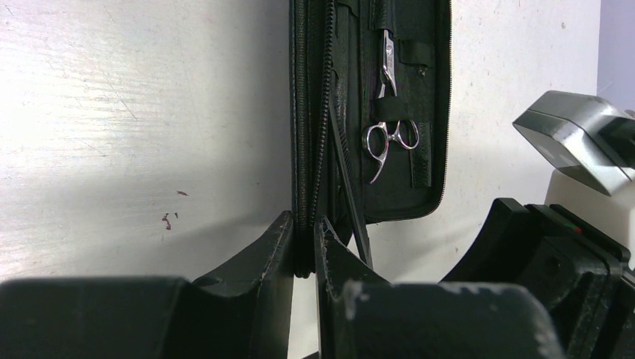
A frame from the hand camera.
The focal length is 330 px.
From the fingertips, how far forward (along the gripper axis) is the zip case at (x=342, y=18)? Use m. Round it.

0.13

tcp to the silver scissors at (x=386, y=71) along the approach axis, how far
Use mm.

126

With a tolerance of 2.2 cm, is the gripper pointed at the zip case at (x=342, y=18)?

Nope.

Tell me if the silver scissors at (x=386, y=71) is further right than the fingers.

Yep.

